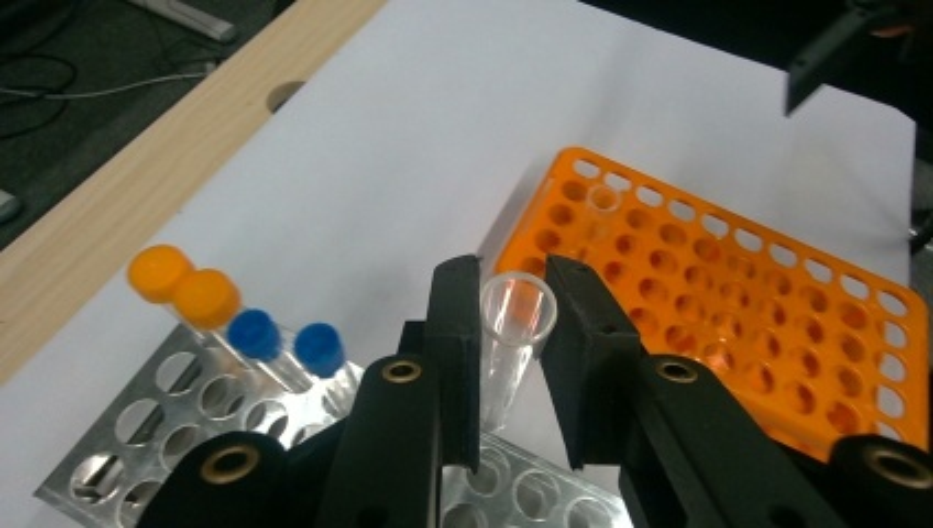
If this photo were flipped top-to-bottom, on which side of centre would the orange rack @ (804, 328) be: right or left? right
If a printed copy of the photo were rotated by 180 degrees once, where would the blue-capped tube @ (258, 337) be, right or left? right
